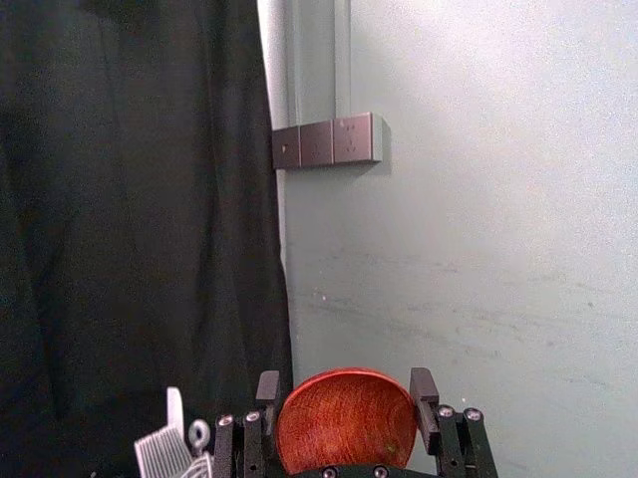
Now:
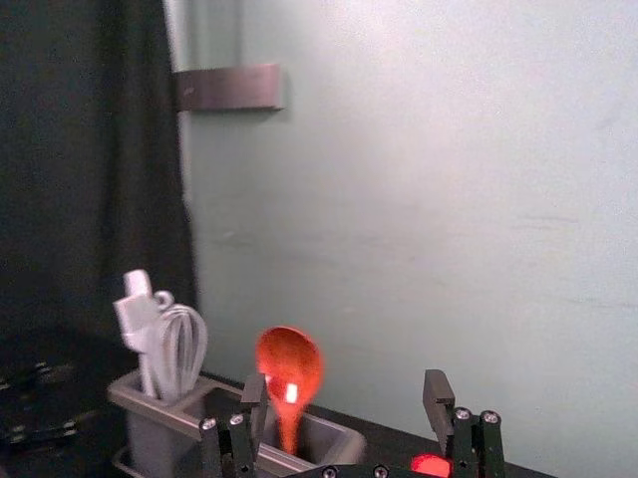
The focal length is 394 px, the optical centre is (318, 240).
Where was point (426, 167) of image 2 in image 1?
[566, 225]
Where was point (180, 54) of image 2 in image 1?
[277, 113]
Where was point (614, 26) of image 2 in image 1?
out of view
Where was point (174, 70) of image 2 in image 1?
[273, 128]
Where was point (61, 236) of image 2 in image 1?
[160, 299]
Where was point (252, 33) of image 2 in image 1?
[347, 83]
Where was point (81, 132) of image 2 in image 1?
[181, 198]
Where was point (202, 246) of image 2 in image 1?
[298, 309]
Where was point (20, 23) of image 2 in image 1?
[132, 103]
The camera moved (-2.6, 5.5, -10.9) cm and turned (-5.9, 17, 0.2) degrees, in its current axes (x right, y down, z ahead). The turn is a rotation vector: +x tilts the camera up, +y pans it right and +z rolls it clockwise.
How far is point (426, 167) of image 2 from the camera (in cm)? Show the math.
Same point in image 1: (566, 225)
Lens distortion: small
With the camera's turn undone = (566, 225) rotated by (5.9, -17, -0.2) degrees = (426, 188)
Parallax in y = 188 - 167 = 21 px
Pixels from centre = 188 - 240 = -52 px
Depth = (focal length * move down - pixels from centre * move ahead) / parallax = (394 * 5.5 - (-52) * (-10.9)) / 21 = (2167 - 566.8) / 21 = 1600.2 / 21 = 76.2 cm
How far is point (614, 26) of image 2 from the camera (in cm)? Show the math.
Same point in image 1: out of view, so can't triangulate
Depth ~ 60.6 cm
